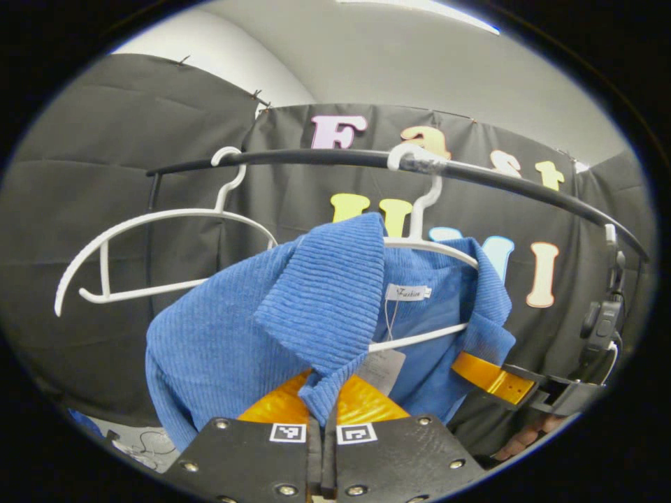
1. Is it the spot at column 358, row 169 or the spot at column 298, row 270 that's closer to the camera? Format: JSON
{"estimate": "spot at column 298, row 270"}
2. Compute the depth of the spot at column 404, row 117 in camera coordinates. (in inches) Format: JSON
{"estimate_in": 33.5}
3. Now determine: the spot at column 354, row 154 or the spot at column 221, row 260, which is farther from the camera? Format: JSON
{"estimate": "spot at column 221, row 260"}
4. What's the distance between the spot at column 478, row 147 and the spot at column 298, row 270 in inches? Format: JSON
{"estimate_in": 43.5}
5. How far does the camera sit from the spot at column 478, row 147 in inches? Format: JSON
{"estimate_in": 30.5}
